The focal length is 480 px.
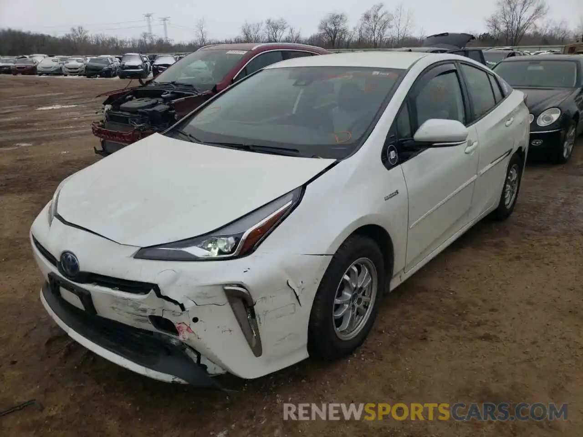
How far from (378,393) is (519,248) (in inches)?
93.5

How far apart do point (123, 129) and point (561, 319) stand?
5.25m

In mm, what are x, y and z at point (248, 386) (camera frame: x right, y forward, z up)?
(-226, 2529, -883)

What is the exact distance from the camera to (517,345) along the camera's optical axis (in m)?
2.84

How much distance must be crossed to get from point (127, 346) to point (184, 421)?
46 cm

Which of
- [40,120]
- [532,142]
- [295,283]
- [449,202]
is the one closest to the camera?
[295,283]

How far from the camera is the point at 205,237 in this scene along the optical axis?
2111 millimetres

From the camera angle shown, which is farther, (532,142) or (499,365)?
(532,142)

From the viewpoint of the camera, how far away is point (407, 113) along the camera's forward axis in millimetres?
3025

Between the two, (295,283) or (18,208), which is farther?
(18,208)

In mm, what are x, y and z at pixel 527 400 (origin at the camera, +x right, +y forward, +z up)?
(1181, 2414, -914)

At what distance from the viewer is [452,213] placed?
11.3 feet

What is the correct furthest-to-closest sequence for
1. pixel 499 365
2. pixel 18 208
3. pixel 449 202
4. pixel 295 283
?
pixel 18 208
pixel 449 202
pixel 499 365
pixel 295 283

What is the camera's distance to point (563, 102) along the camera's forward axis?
6.80m

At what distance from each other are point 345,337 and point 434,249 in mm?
1101

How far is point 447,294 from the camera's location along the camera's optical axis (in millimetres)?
3451

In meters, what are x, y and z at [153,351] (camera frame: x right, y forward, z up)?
(-0.63, 2.18, -0.60)

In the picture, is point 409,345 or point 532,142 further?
point 532,142

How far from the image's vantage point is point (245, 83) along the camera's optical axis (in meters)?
3.83

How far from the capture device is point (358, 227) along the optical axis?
2469 mm

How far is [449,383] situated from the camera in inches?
99.7

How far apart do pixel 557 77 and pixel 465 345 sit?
664 cm

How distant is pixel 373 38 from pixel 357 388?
2725 inches
